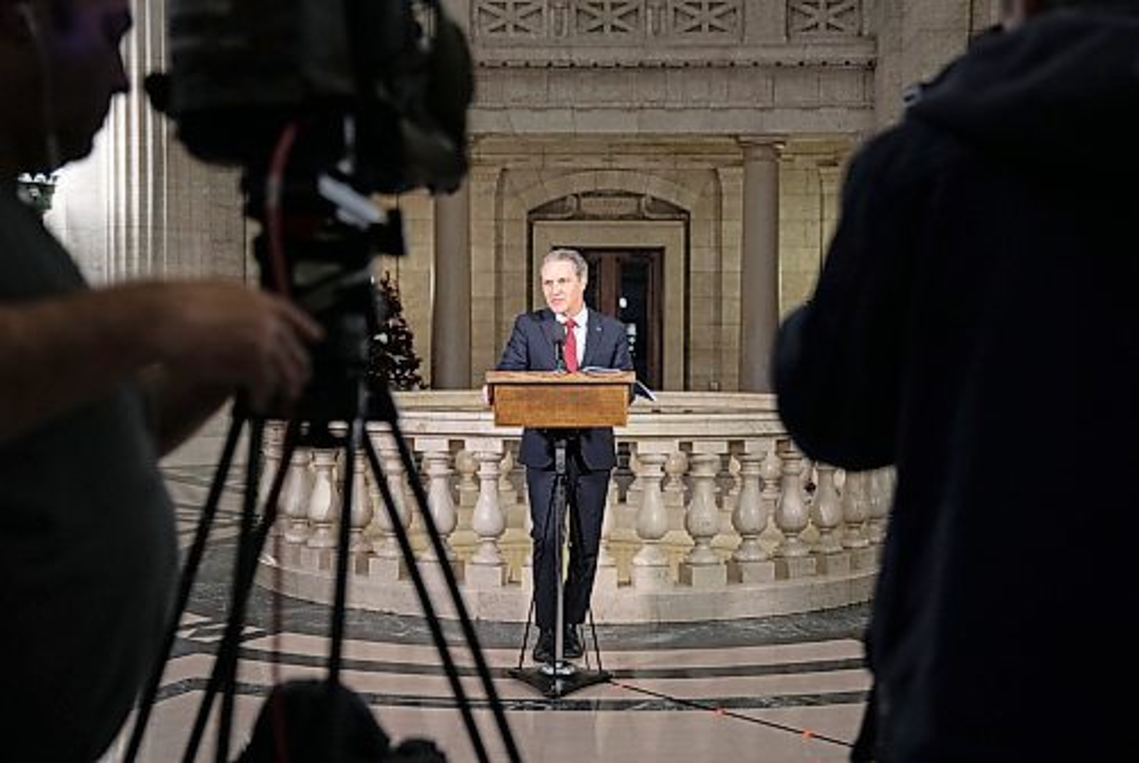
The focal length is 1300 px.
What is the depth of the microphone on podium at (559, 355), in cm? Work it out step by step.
Opposite edges: (557, 340), (559, 373)
True size ≈ 14.9 cm
Apparent size = √((559 - 557)² + (373 - 340)²) = 33 px
Distance = focal length · true size / apparent size = 1300 · 14.9 / 33 = 587.0 cm
